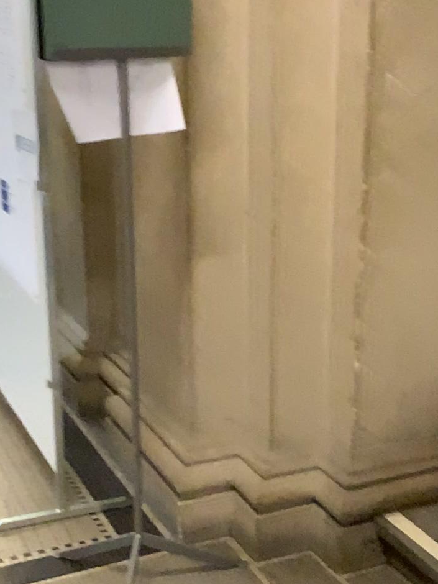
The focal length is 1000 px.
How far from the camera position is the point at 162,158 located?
276 cm

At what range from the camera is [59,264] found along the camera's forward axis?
2.85m

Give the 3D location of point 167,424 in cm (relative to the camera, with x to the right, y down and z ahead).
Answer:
(-16, 40, 300)

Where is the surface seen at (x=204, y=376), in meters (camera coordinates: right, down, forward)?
(-0.04, 0.25, 2.93)

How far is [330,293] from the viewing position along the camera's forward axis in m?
2.82

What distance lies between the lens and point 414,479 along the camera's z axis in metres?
2.87

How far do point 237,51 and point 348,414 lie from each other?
3.52ft

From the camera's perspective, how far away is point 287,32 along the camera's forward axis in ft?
8.67

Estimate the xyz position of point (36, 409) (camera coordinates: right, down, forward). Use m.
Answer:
(-0.58, 0.37, 3.18)

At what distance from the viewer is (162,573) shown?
2.78m

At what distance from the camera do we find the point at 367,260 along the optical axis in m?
2.70

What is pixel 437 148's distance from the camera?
268 cm

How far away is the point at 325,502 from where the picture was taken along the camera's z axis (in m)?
2.84
